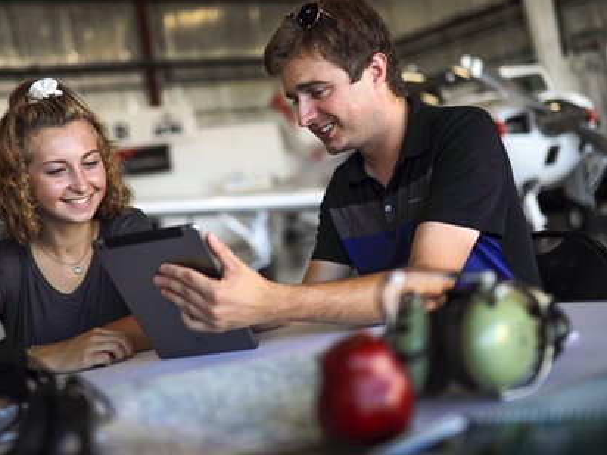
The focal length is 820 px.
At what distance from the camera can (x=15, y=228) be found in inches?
76.2

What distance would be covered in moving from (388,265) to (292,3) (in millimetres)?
17689

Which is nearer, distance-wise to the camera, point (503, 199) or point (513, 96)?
point (503, 199)

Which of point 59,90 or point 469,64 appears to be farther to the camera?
point 469,64

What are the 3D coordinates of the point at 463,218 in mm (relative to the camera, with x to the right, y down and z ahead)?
(289, -16, 1494)

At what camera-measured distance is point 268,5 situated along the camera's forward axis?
18454mm

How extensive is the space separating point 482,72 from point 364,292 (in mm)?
7136

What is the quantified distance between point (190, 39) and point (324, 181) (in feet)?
22.8

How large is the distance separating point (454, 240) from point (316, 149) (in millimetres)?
11873

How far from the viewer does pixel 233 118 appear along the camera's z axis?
17750mm

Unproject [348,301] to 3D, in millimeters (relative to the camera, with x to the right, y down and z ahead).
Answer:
(71, 116, 1304)

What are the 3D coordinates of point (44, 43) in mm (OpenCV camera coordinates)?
(-4758, -3389, 15111)

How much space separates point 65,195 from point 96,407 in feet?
3.48

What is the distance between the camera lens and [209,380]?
3.42ft

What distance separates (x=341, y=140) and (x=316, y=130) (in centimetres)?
7

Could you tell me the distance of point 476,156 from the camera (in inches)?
62.1

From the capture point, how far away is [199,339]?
1.39m

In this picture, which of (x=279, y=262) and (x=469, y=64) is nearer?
(x=469, y=64)

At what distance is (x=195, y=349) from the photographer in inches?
55.7

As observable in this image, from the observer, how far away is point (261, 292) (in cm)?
122

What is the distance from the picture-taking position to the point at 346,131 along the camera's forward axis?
175 centimetres

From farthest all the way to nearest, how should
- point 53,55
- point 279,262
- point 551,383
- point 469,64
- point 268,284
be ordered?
point 53,55
point 279,262
point 469,64
point 268,284
point 551,383

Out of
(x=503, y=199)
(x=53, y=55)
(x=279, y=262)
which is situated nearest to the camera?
(x=503, y=199)
